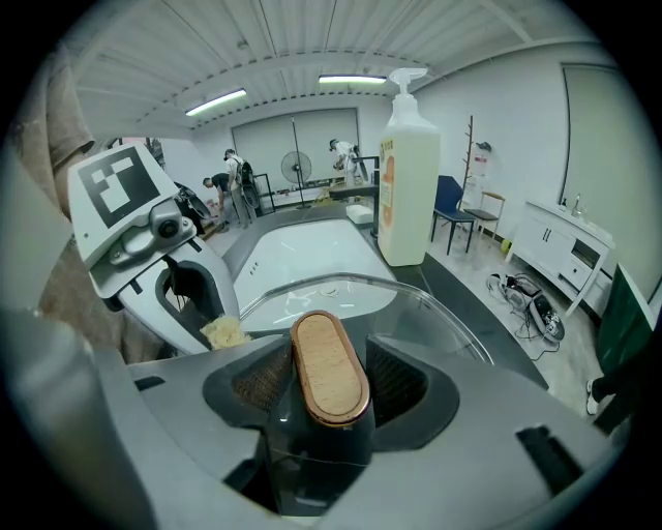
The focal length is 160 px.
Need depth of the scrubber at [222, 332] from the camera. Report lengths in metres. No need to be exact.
about 0.11 metres
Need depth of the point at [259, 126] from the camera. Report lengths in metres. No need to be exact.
about 3.27 metres
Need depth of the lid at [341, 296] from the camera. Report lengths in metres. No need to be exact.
about 0.22 metres
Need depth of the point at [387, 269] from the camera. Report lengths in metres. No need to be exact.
about 0.27 metres
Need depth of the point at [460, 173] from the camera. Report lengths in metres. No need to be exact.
about 2.01 metres
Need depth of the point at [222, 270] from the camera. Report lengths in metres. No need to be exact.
about 0.14 metres
